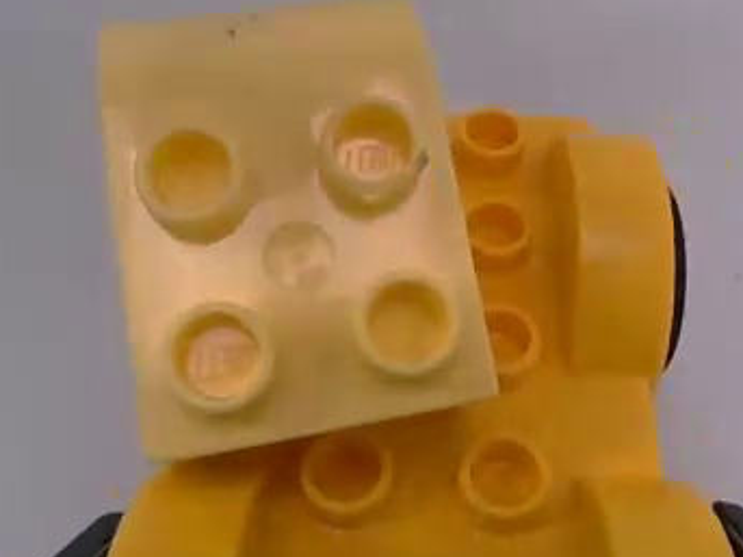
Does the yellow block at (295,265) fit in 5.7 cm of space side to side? Yep.
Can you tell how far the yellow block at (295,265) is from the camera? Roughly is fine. 8 cm.
